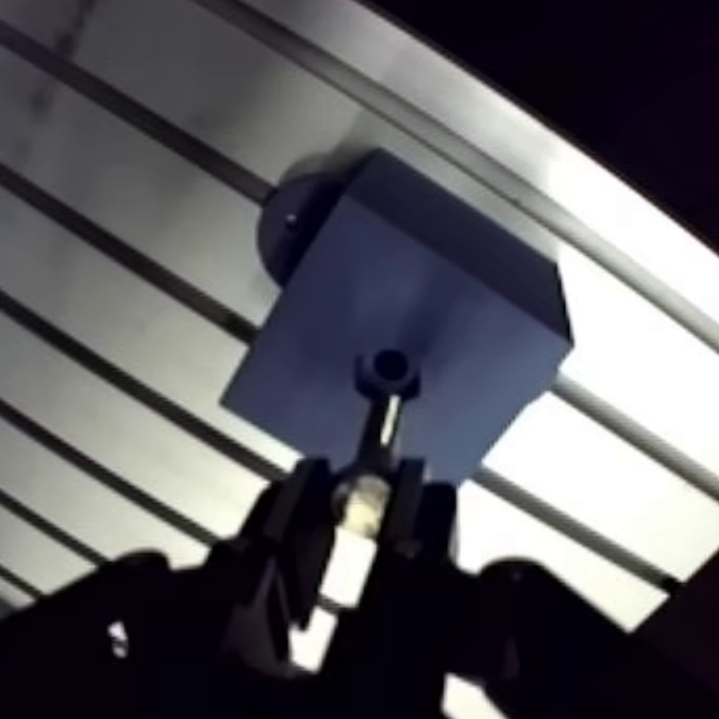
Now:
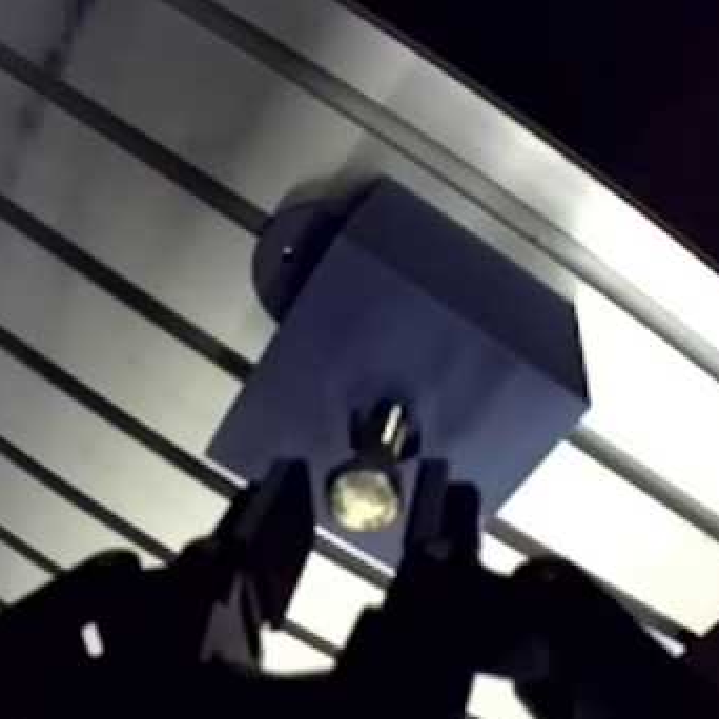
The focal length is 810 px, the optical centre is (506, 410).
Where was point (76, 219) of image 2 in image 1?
[86, 193]
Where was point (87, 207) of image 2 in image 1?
[96, 180]
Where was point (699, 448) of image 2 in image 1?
[675, 398]
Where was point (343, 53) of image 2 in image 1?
[339, 34]
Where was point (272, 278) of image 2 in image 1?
[276, 245]
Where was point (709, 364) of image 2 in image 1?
[682, 318]
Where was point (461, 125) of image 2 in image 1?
[448, 97]
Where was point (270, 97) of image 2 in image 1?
[270, 76]
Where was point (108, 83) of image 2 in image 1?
[117, 63]
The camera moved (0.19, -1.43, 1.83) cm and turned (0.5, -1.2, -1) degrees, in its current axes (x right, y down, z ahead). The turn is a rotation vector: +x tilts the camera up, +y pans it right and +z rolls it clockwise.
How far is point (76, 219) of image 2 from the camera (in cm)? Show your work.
Match in image 1: (86, 193)
Lens distortion: too large to triangulate
Depth ≈ 24.8 cm
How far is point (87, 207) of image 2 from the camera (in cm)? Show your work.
Match in image 1: (96, 180)
Lens distortion: too large to triangulate
Depth ≈ 24.6 cm
